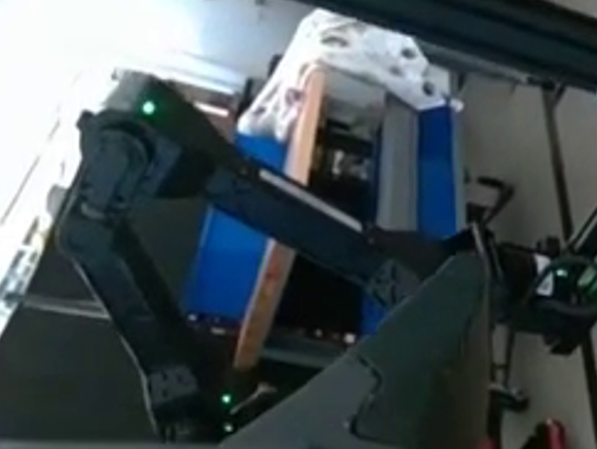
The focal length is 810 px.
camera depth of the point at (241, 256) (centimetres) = 247
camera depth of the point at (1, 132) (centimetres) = 391
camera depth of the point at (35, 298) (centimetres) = 268
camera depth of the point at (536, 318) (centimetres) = 63
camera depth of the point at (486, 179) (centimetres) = 326
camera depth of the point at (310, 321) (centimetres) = 267
